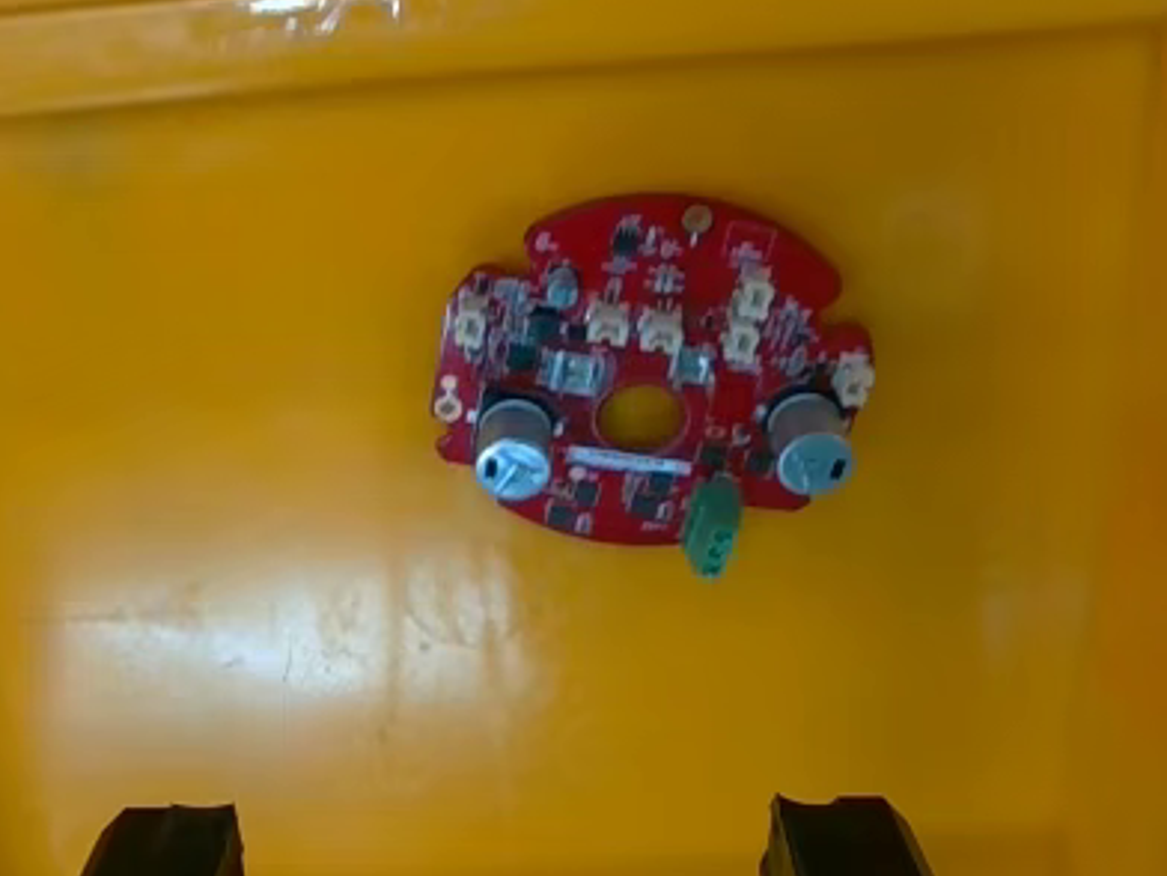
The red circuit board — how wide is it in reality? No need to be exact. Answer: Somewhere near 3 inches.
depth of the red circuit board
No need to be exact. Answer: Maybe 10 inches.
